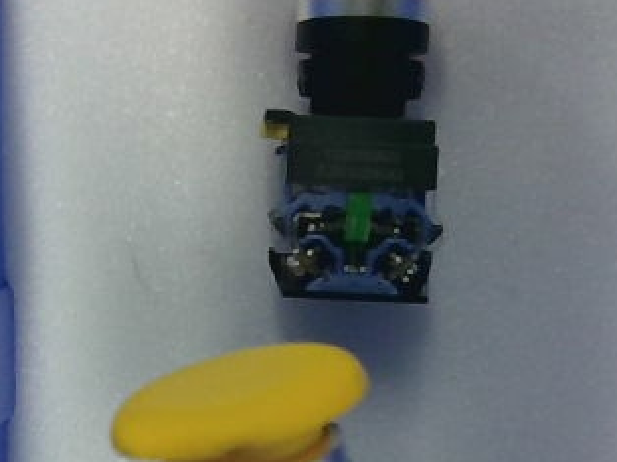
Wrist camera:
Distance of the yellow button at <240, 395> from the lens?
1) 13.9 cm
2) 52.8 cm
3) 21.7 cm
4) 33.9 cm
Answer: 1)
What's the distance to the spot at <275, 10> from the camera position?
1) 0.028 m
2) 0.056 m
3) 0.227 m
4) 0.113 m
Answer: 3)
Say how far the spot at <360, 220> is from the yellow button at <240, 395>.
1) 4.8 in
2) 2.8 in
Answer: 2)
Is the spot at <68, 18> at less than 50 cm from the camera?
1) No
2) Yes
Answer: 2)
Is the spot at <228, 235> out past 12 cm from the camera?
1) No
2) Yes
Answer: 2)
